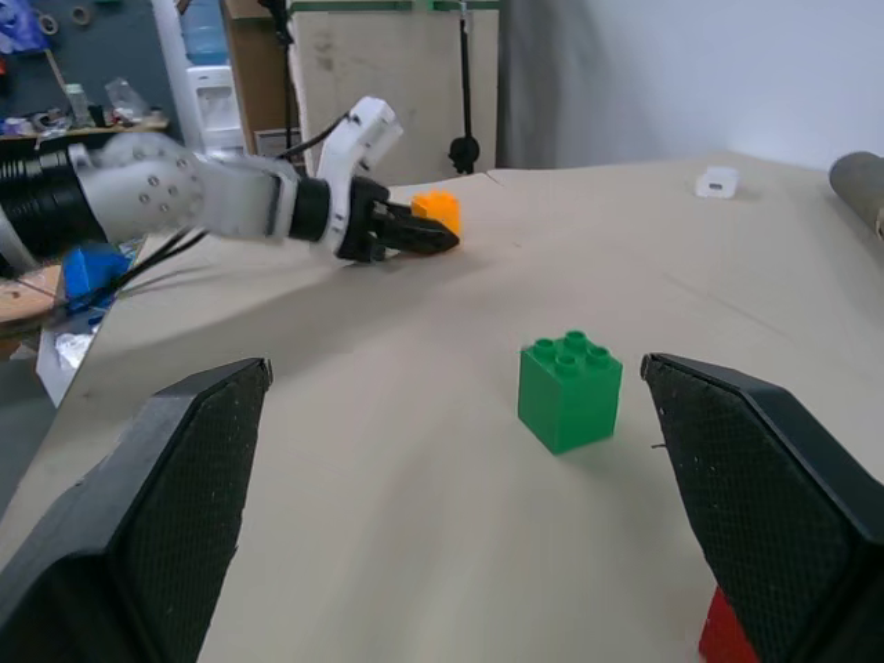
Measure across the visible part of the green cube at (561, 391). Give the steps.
Real size: about 4.3 cm
Endpoints: (518, 389), (617, 394)
Size in the image = sqrt((617 - 518)^2 + (394 - 389)^2) = 99 px
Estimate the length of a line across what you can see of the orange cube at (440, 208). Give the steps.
Real size: about 4.4 cm
Endpoints: (415, 195), (460, 218)
Size in the image = sqrt((460 - 415)^2 + (218 - 195)^2) = 51 px
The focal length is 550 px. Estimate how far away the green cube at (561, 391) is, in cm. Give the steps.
Distance = focal length * real size / size in the image = 550 * 4.3 / 99 = 23.9 cm
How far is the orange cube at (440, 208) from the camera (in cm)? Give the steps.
Distance = focal length * real size / size in the image = 550 * 4.4 / 51 = 47.5 cm
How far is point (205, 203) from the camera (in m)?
0.340
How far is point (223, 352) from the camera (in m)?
0.327
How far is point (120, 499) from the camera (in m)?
0.059
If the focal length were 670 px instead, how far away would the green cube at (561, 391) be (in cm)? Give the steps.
Distance = focal length * real size / size in the image = 670 * 4.3 / 99 = 29.1 cm
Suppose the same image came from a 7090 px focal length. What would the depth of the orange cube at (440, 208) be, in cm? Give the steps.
Distance = focal length * real size / size in the image = 7090 * 4.4 / 51 = 611.7 cm
